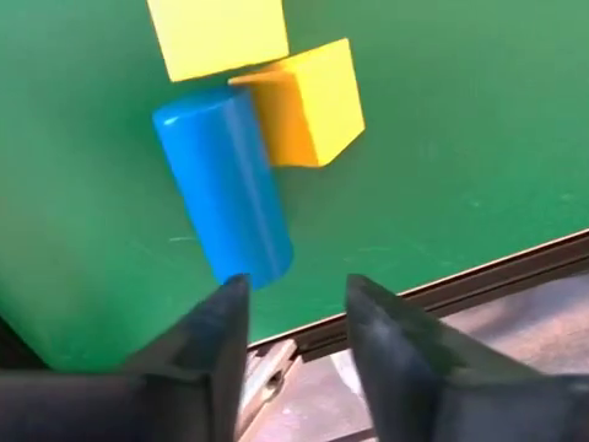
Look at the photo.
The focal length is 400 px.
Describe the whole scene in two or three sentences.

A blue cylinder lies on a green surface beside two yellow blocks, one of which is cut off by the top edge of the photo. The dark, blurry fingers of a gripper reach in from the bottom. Beyond the surface's dark edge, a pale, greyish area is visible at the lower right.

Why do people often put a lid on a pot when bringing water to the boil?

A lid traps heat and steam, so the water boils sooner.

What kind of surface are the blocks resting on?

A flat green surface with a dark edge

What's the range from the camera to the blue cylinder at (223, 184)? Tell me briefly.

Looking through the camera, the blue cylinder at (223, 184) is about 11.7 cm away.

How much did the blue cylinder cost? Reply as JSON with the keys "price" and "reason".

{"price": null, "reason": "The photo can't show what the cylinder cost."}

